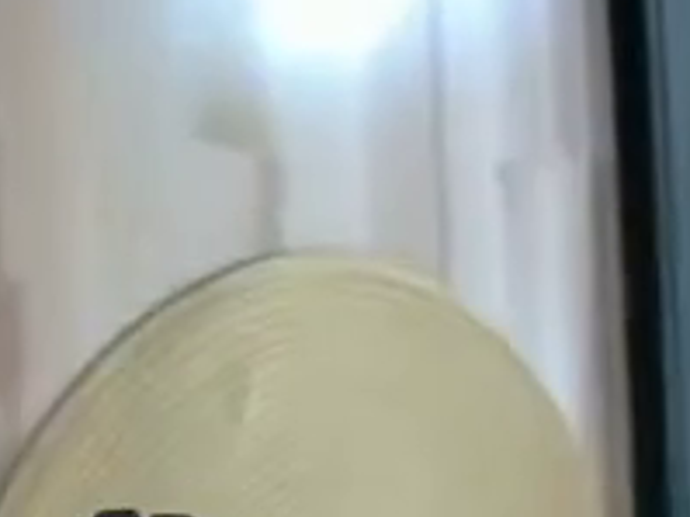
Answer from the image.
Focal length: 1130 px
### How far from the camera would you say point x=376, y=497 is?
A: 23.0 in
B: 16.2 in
B

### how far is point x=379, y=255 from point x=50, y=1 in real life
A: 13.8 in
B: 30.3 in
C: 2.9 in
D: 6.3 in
D

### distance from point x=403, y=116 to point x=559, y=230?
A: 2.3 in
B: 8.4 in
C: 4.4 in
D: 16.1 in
C

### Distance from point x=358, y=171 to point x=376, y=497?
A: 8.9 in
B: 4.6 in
B

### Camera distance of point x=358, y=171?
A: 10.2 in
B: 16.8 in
B

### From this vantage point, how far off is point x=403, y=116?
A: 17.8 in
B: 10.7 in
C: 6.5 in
A

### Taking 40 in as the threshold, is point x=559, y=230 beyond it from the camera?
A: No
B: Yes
A

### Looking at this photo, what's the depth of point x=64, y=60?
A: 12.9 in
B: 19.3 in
A

